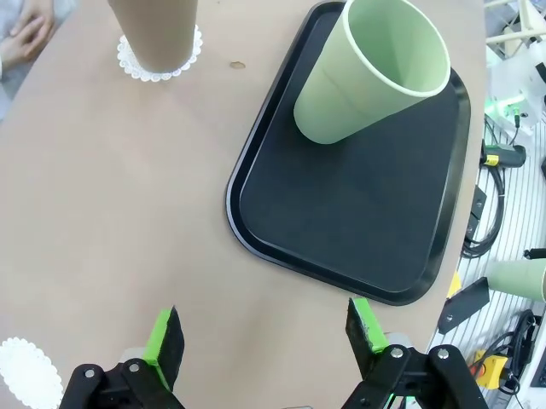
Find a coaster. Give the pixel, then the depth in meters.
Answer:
[129, 64], 0.287 meters

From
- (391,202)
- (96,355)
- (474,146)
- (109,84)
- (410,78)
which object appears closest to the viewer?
(410,78)

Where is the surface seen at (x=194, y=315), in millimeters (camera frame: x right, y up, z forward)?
(-76, -106, 284)

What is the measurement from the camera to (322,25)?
33.2cm

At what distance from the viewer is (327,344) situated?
12.20 inches

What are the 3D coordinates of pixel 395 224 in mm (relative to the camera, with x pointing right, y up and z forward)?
(141, -20, 332)

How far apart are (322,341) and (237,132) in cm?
23.8

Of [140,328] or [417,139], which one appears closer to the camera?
[140,328]

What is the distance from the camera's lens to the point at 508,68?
1.678 feet

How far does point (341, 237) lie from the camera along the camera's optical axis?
317 millimetres

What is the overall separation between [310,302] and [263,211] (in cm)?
10.8

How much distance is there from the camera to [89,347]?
0.845ft

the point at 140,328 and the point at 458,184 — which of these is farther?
the point at 458,184

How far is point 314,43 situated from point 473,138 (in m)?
0.264

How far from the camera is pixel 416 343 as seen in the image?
1.082 ft

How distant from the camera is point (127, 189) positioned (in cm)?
28.0

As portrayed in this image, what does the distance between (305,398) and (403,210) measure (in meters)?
0.243

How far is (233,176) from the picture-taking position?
0.292 meters
